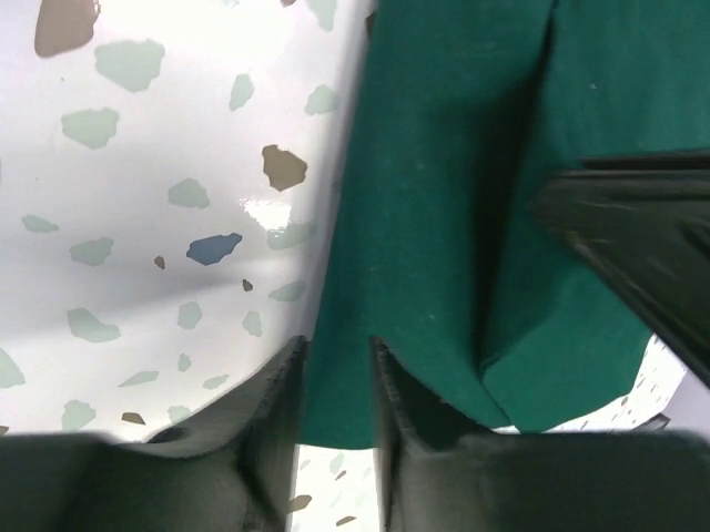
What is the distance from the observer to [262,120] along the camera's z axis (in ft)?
0.473

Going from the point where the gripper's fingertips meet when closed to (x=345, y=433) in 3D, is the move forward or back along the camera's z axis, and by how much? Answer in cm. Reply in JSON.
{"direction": "forward", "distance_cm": 3.6}

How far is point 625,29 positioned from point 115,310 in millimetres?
235

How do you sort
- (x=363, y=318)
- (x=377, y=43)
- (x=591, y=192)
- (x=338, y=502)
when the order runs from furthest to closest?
(x=338, y=502)
(x=363, y=318)
(x=377, y=43)
(x=591, y=192)

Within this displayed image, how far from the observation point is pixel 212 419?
7.9 cm

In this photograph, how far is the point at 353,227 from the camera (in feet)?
0.527

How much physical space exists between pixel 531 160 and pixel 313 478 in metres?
0.208

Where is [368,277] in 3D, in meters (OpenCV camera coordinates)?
(0.002, 0.003, 0.162)

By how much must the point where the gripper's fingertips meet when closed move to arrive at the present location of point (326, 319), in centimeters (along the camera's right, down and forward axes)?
(-0.6, -0.4, 2.6)

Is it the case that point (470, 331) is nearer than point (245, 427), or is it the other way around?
point (245, 427)

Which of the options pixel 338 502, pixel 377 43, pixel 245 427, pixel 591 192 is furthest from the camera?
pixel 338 502

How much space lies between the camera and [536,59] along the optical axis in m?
0.155

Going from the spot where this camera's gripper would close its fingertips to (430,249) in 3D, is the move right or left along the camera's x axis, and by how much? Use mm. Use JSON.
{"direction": "right", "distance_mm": 34}

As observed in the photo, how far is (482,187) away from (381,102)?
0.161ft

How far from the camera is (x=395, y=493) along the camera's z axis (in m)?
0.062

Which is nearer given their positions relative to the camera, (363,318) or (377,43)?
(377,43)

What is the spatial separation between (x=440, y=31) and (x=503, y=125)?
40mm

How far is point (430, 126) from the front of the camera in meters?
0.147

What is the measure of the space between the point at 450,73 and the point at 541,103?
4.2 cm

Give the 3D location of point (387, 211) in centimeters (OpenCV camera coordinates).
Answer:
(0.9, -2.1, 15.5)

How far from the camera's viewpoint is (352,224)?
0.161 metres

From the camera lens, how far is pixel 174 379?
170 millimetres

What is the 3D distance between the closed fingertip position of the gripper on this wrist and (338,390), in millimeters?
38

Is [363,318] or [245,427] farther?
[363,318]

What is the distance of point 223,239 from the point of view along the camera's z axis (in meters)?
0.155

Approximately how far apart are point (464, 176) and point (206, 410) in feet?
0.384

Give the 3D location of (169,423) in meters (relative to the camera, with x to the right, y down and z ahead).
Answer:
(-0.080, 0.064, 0.178)
